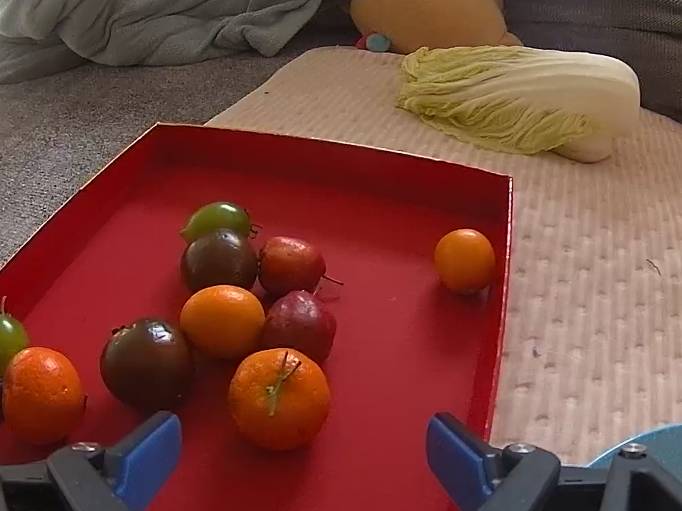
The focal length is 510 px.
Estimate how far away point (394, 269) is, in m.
0.26
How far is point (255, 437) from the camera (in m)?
0.18
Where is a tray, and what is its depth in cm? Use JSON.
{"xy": [415, 350], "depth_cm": 22.7}
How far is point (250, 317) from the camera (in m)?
0.21
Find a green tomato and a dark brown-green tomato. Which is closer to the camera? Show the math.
Green tomato: pixel (212, 216), depth ≈ 26.1 cm
Dark brown-green tomato: pixel (145, 365), depth ≈ 19.6 cm
Compare the depths: 19.6 < 26.1
Answer: dark brown-green tomato
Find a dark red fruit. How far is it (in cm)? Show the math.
Pixel: (299, 323)
Endpoints: (268, 316), (335, 332)
Size in pixels = √((335 − 268)² + (332 − 316)²) = 69 px
Physical size ≈ 2.9 cm
Depth = focal length × physical size ÷ size in pixels = 510 × 2.9 ÷ 69 = 21.4 cm
